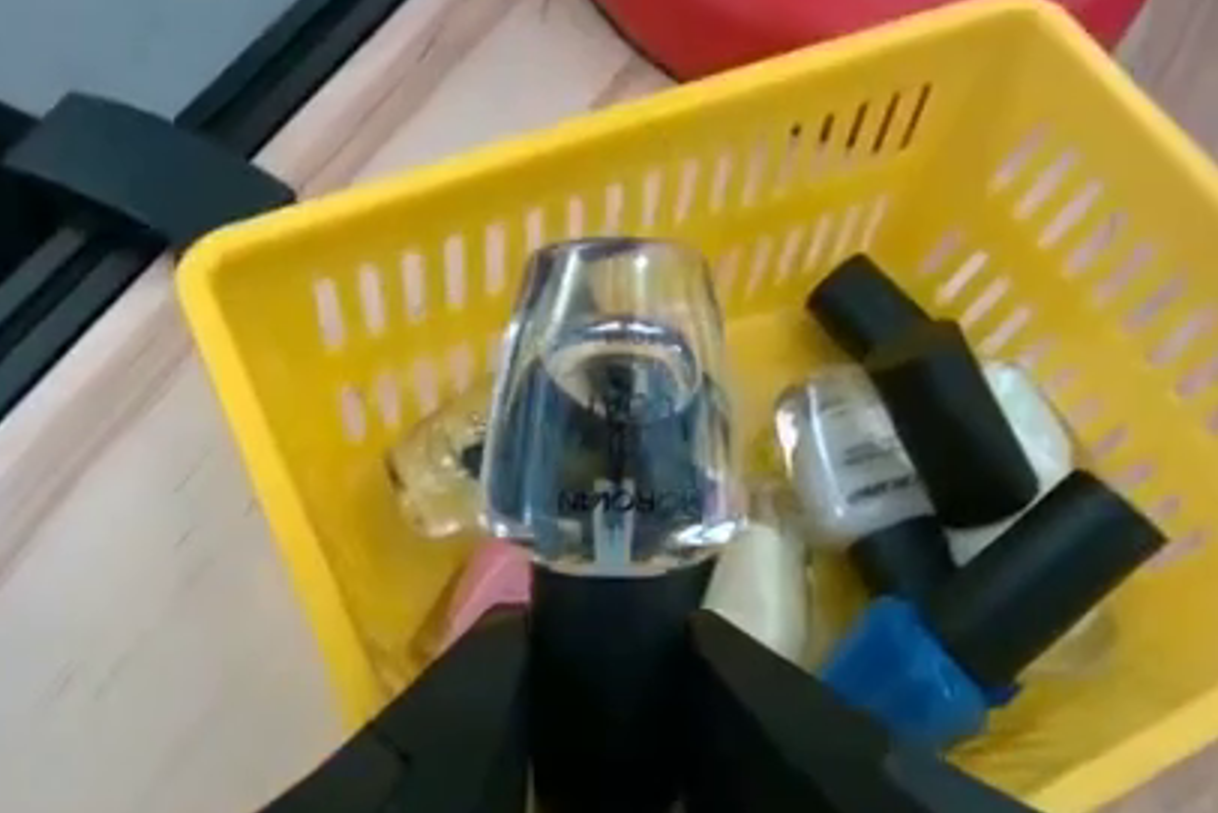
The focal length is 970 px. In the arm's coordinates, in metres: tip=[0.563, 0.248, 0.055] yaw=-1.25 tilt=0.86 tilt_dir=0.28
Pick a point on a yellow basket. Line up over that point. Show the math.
Yellow basket: pixel (946, 145)
Where the gripper would land: (602, 646)
Error right in the picture ≈ 0.073 m
Error up in the picture ≈ 0.108 m
Picture right, in the arm's axes = (cos(yaw), sin(yaw)) = (cos(-1.25), sin(-1.25)) = (0.315, -0.949)
Picture up, in the arm's axes = (-sin(yaw), cos(yaw)) = (0.949, 0.315)
Move = error right × picture right + error up × picture up = 0.073 × (0.315, -0.949) + 0.108 × (0.949, 0.315) = (0.125, -0.035) m
Target = tip + move = (0.563, 0.248) + (0.125, -0.035) = (0.688, 0.213) m
Distance to move = √(0.125² + (-0.035)²) = 0.130 m
Already lined up (within 0.02 m)? 0.130 ≥ 0.02, so no
